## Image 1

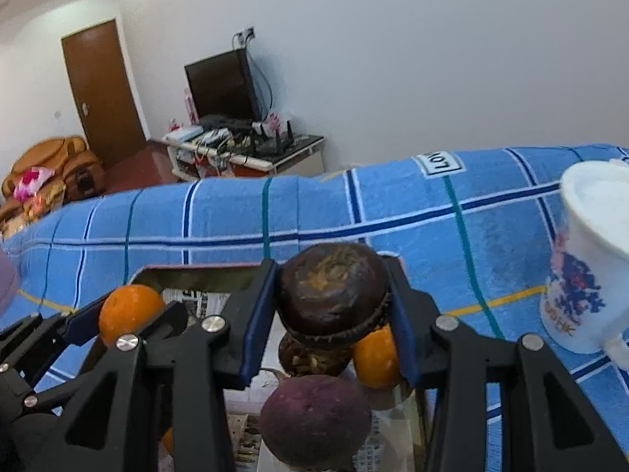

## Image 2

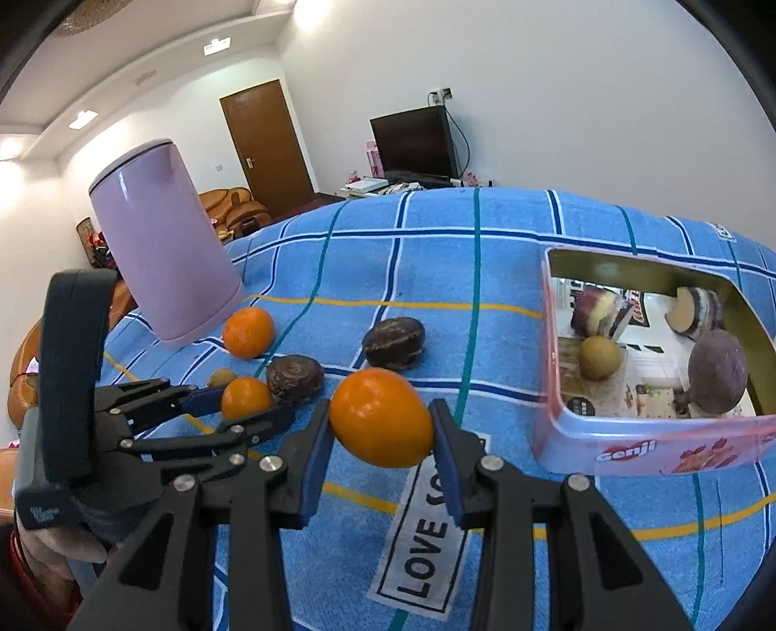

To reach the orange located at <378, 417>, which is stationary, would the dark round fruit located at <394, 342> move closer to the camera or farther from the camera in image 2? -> Closer
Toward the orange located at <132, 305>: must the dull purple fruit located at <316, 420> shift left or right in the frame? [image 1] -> Left
